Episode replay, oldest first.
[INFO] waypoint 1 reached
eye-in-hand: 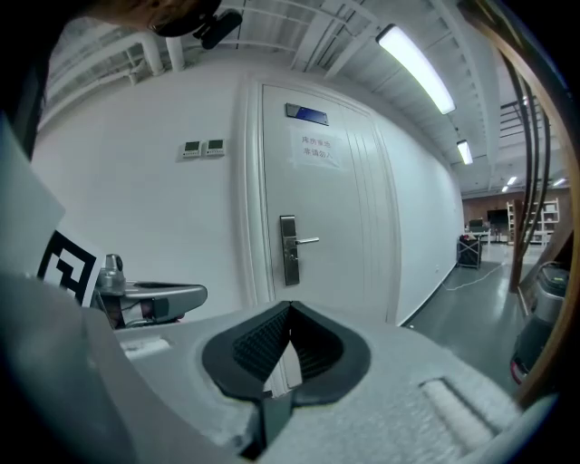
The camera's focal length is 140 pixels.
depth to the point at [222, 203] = 54.0cm
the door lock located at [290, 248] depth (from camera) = 63.2cm
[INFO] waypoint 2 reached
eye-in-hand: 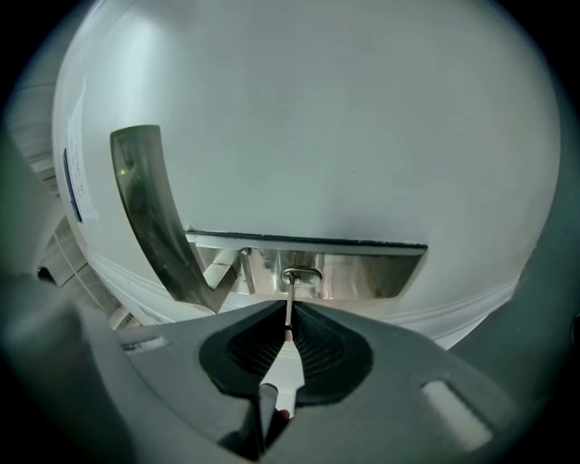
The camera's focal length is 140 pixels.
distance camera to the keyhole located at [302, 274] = 12.6cm
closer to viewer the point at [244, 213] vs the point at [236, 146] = the point at [236, 146]
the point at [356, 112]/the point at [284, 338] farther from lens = the point at [284, 338]
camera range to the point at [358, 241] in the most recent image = 10.8cm
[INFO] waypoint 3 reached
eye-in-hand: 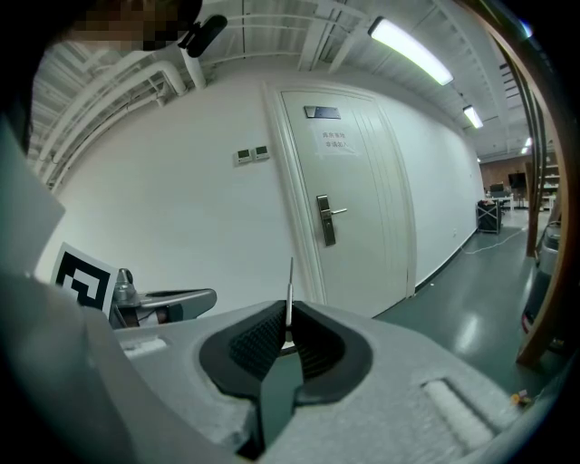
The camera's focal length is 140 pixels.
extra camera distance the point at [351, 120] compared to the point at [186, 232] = 12.6cm
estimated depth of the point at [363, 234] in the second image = 10.6cm
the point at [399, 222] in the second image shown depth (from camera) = 9.7cm
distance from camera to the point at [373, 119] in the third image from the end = 87.5cm
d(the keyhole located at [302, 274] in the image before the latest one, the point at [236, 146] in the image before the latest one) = 12.0cm
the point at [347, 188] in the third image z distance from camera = 88.2cm
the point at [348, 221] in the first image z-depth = 74.9cm
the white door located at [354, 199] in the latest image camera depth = 89.7cm
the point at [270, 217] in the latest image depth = 80.8cm
